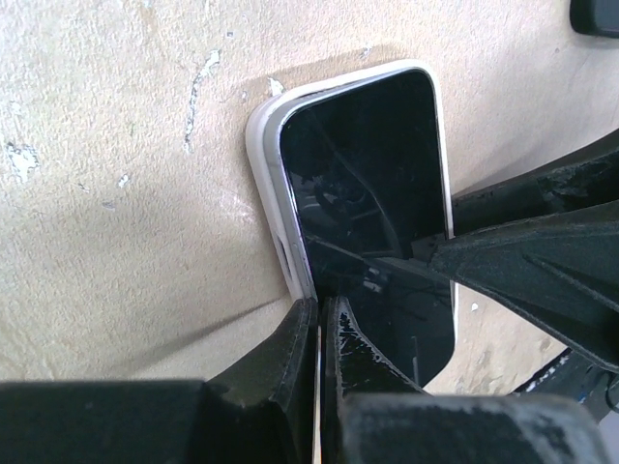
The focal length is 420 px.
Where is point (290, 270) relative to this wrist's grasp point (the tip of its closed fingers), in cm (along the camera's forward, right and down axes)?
(0.0, -1.2, -1.3)

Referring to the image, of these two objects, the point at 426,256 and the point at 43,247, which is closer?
the point at 43,247

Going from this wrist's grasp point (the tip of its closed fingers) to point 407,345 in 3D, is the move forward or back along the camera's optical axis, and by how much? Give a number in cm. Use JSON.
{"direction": "forward", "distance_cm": 3.6}

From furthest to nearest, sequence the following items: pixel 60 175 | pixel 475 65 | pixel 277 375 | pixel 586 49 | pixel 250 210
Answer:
pixel 586 49 > pixel 475 65 > pixel 250 210 > pixel 60 175 > pixel 277 375

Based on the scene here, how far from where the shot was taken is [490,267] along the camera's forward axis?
6.04 inches

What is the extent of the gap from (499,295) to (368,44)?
0.11 meters

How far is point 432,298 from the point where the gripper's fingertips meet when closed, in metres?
0.06

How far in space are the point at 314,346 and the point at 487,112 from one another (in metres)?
0.14

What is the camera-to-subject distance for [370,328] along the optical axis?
0.17 meters

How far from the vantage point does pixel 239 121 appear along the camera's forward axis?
0.13 meters

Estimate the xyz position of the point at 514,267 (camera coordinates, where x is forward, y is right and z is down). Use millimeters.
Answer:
(149, 77, 13)

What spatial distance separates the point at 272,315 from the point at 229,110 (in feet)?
0.25

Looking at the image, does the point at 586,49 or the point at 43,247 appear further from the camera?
the point at 586,49

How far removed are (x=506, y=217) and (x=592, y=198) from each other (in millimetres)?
33

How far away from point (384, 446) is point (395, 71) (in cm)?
13.3

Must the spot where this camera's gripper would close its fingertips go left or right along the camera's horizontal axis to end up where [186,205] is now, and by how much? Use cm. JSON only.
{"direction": "left", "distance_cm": 4.3}

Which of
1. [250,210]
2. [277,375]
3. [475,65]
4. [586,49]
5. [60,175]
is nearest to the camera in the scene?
[277,375]

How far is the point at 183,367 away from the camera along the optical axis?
5.86 inches

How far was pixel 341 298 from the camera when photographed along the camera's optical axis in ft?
0.46

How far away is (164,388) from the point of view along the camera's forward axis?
0.04 m

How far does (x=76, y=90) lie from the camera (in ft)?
0.36

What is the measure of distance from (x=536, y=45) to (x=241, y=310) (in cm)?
17.8

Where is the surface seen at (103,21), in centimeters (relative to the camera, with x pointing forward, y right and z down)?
(10.7, -5.1, -5.2)

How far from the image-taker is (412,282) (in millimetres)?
174

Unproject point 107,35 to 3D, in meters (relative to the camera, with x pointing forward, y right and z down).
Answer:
(0.108, -0.050, -0.049)

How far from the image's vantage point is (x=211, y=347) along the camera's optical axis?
152 mm

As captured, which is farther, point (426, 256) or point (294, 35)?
point (426, 256)
